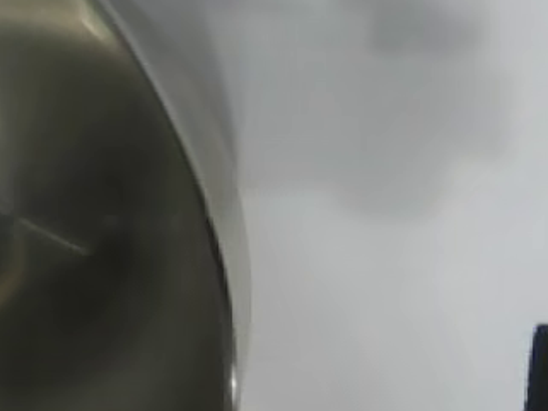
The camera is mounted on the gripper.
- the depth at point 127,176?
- It's roughly 246 millimeters from the lens.
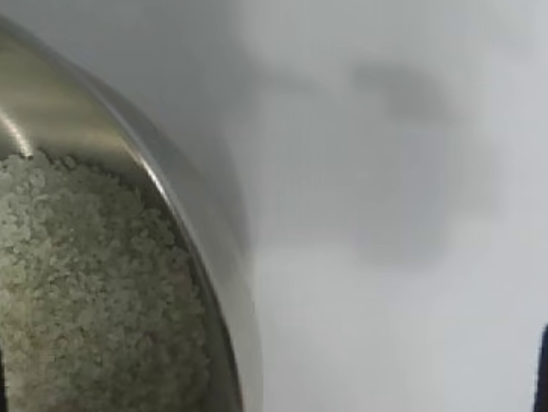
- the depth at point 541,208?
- It's roughly 220 millimeters from the lens.
